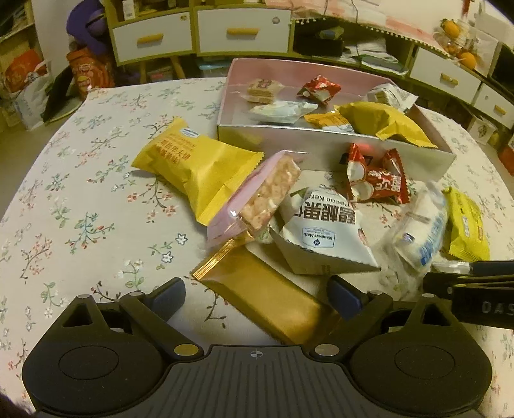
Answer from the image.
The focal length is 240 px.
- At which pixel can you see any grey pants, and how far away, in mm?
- I'd need a view that shows the grey pants, and this one doesn't.
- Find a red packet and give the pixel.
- (375, 177)
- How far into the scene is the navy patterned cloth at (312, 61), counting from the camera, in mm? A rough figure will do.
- I can't find the navy patterned cloth in this picture.
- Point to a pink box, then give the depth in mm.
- (321, 141), 194 millimeters
